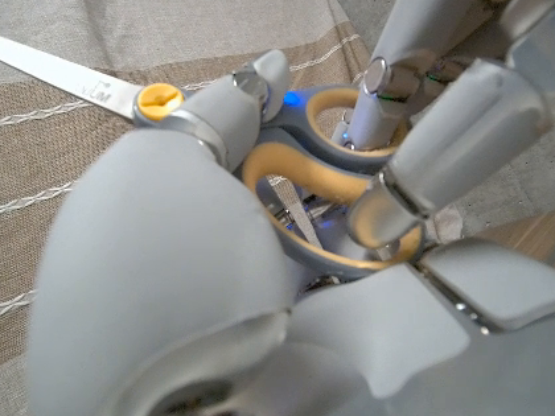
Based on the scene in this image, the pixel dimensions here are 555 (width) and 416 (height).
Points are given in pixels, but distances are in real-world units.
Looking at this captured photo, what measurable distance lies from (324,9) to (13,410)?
0.983 m

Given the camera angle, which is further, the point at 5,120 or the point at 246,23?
the point at 246,23

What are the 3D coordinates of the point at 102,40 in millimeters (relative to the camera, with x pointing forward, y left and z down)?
(500, 295, -260)

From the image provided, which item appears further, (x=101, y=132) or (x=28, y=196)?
(x=101, y=132)

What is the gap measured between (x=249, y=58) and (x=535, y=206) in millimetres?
715

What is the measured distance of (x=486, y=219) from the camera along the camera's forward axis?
0.741m

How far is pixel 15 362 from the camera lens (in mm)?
329

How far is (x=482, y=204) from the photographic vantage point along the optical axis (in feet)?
2.429

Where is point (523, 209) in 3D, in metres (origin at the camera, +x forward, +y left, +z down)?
(0.681, -0.575, 0.003)

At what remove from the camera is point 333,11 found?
0.855 m

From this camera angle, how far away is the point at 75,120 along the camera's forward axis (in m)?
0.431

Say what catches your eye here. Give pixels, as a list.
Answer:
- scissors (148, 97)

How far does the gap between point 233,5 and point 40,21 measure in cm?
38.6

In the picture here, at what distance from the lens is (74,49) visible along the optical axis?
461mm

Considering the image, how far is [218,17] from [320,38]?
286 mm

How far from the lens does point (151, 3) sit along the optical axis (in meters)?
0.577

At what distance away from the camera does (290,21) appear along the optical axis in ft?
2.498

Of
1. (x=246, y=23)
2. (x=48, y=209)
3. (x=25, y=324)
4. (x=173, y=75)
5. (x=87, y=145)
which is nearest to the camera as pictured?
(x=25, y=324)
